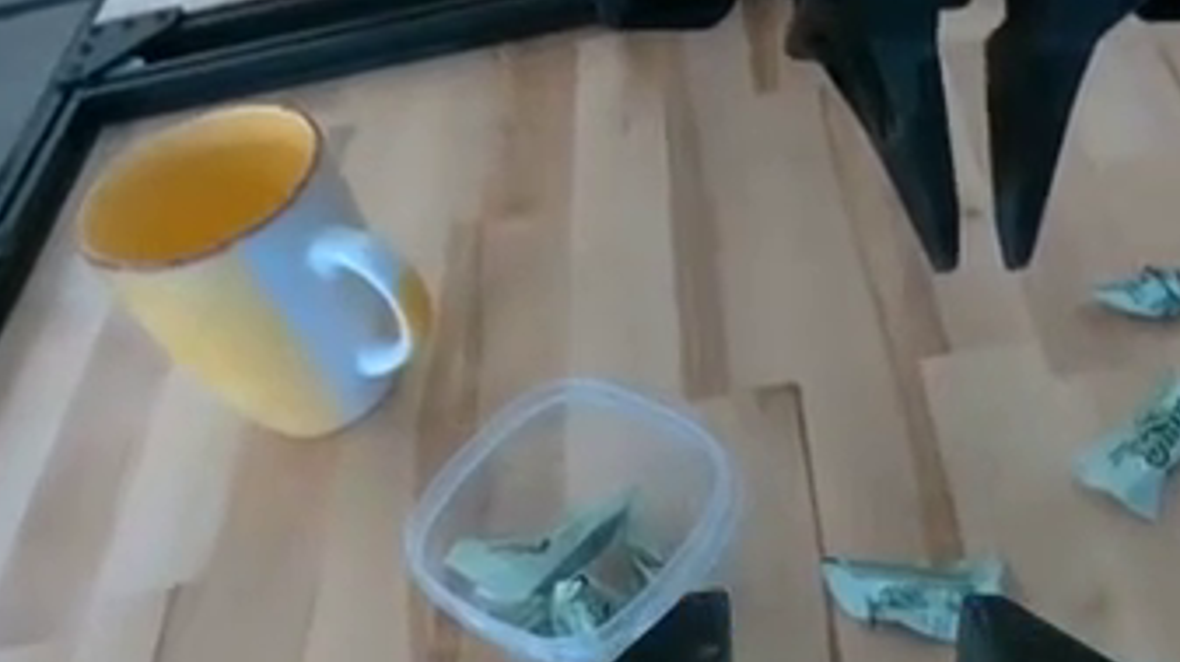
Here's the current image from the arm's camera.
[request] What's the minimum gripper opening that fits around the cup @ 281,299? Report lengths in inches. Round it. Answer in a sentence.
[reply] From the image, the width of the cup @ 281,299 is estimated at 3 in.
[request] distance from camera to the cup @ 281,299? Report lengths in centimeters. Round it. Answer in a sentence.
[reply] Along the camera's viewing axis, the cup @ 281,299 is 37 cm out.
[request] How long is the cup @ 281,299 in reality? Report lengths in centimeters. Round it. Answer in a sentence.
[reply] In the real world, the longest dimension of the cup @ 281,299 is about 12 cm.
